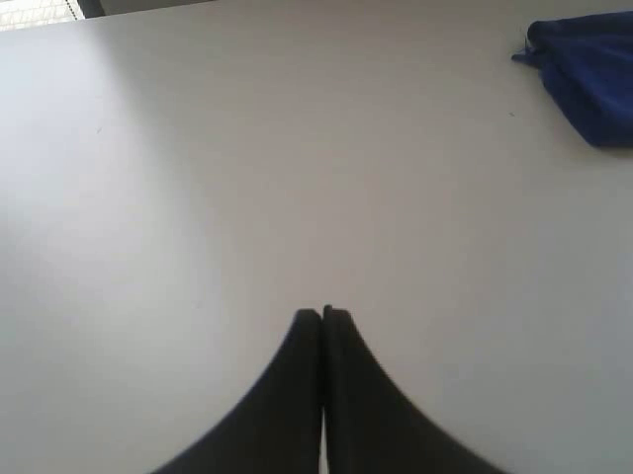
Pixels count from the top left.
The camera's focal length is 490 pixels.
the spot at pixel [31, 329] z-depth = 29 centimetres
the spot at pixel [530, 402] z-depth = 22 centimetres
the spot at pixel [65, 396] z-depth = 25 centimetres
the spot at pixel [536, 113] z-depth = 39 centimetres
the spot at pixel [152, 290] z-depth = 30 centimetres
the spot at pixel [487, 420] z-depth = 22 centimetres
